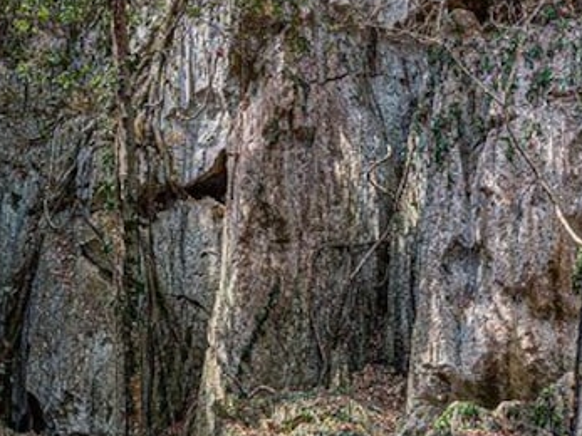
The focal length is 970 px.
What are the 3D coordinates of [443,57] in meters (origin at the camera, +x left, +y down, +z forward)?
(-1.35, -1.43, 8.69)

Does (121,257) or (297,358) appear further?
(297,358)

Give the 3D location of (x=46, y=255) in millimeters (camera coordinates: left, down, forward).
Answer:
(3884, 598, 15253)

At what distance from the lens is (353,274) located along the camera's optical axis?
40.3 ft

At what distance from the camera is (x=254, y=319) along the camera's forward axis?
12.1m

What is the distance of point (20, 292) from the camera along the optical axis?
15.5m

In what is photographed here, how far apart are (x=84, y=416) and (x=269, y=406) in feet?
14.1

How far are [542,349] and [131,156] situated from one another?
4815mm

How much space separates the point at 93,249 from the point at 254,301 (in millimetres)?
3689

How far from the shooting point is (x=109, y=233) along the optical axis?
14.6m

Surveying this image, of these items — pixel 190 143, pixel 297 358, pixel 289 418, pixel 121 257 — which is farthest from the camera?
pixel 190 143

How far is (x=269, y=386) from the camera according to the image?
11862 mm

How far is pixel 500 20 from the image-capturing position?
12066 mm

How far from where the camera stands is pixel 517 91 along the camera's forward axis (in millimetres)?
11328

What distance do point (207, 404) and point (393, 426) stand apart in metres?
2.76

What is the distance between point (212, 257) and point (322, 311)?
8.90 ft

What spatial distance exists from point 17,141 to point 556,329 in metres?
9.83

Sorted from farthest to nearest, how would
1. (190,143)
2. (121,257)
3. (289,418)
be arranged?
(190,143) → (289,418) → (121,257)

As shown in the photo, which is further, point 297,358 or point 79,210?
point 79,210

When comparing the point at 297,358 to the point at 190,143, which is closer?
the point at 297,358

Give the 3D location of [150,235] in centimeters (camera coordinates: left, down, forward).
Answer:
(193, 24, 1320)

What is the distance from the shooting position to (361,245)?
1247 cm

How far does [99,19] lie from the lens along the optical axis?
929 cm
